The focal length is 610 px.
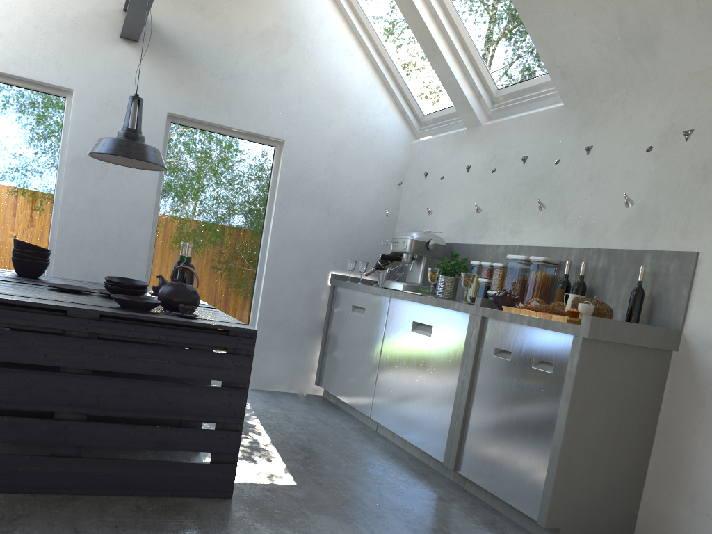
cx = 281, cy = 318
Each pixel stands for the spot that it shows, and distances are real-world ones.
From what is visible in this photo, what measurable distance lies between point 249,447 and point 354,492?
0.75 m

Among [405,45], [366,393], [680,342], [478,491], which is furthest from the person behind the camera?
[405,45]

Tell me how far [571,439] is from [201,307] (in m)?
1.98

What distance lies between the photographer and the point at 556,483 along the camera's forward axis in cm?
279

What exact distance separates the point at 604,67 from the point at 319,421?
9.47 feet

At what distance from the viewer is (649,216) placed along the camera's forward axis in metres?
3.12

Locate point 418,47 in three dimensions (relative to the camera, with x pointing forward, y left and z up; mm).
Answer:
(4765, -1099, 2125)

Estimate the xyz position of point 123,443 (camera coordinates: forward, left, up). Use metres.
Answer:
(2.61, 0.68, -0.54)

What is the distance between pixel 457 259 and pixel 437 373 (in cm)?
107

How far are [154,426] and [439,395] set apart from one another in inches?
72.9

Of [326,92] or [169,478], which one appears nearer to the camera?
[169,478]

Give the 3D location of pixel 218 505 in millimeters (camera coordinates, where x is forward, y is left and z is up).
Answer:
(2713, 286, -831)

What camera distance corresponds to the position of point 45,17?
4.36 metres

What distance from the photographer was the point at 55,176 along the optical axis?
15.1 feet

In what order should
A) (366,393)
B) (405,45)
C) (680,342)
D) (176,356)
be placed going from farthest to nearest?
(405,45), (366,393), (680,342), (176,356)

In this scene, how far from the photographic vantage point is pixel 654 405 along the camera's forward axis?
2.93 metres

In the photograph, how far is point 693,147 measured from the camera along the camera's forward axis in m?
2.94

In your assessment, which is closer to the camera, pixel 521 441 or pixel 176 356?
pixel 176 356

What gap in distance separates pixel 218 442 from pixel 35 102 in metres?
3.16

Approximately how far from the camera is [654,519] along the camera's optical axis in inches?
115

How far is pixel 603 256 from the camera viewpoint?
334cm

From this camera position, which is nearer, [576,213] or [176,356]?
[176,356]

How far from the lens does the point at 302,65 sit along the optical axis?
503 cm
